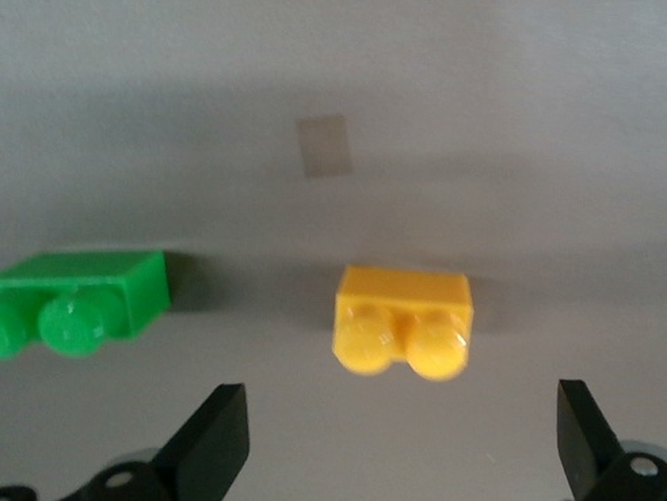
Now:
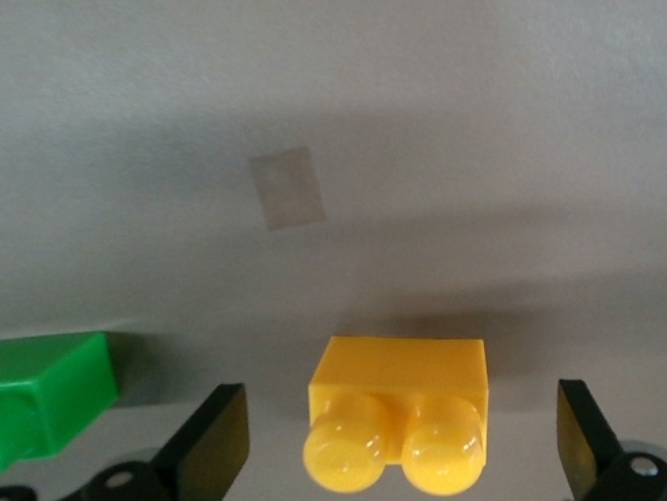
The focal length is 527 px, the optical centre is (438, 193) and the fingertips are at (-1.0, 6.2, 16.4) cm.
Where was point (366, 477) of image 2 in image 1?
[381, 364]
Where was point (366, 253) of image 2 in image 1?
[382, 202]
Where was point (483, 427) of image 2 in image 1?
[467, 334]
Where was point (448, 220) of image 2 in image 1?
[449, 182]
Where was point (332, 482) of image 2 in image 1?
[355, 365]
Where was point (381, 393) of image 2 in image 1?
[390, 305]
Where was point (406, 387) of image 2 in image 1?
[409, 303]
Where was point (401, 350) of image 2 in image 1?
[404, 279]
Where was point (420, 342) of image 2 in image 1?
[419, 274]
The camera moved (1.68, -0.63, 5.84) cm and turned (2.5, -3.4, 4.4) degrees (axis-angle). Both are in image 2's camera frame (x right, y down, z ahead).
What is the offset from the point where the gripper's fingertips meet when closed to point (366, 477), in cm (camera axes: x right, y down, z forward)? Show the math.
In image 1: (381, 364)
Lens distortion: small
Without the rotation = (381, 364) rotated by (-2.5, 3.4, -4.4) degrees = (426, 392)
Parallax in y = 392 - 477 = -85 px
Pixels from centre = 392 - 193 = 199 px
Depth = (focal length · move down - pixels from centre · move ahead) / parallax = (527 · (-0.63) - 199 · 5.84) / (-85) = (-332.01 - 1162.16) / (-85) = -1494.17 / (-85) = 17.6 cm
Right of the camera = (x - centre x) · depth / focal length = (366 - 438) · 17.6 / 527 = -2.4 cm
Down from the camera = (y - centre y) · depth / focal length = (477 - 193) · 17.6 / 527 = 9.5 cm
Offset = (right, down, depth) - fingertips = (-2.4, 9.5, 17.6) - (-1.0, 6.2, 16.4) = (-1.4, 3.3, 1.2) cm
Between the fingers? no
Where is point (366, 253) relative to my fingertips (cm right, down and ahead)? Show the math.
In image 1: (382, 202)
Lens distortion: small
Without the rotation = (382, 202) rotated by (-2.5, 3.4, -4.4) degrees = (415, 228)
Parallax in x = 415 - 366 = 49 px
Pixels from centre = 415 - 438 = -23 px
Depth = (focal length · move right - pixels from centre · move ahead) / parallax = (527 · 1.68 - (-23) · 5.84) / 49 = (885.36 - (-134.32)) / 49 = 1019.68 / 49 = 20.8 cm
Right of the camera = (x - centre x) · depth / focal length = (366 - 438) · 20.8 / 527 = -2.8 cm
Down from the camera = (y - centre y) · depth / focal length = (253 - 193) · 20.8 / 527 = 2.4 cm
Offset = (right, down, depth) - fingertips = (-2.8, 2.4, 20.8) - (-1.0, 6.2, 16.4) = (-1.8, -3.8, 4.4) cm
Between the fingers? no
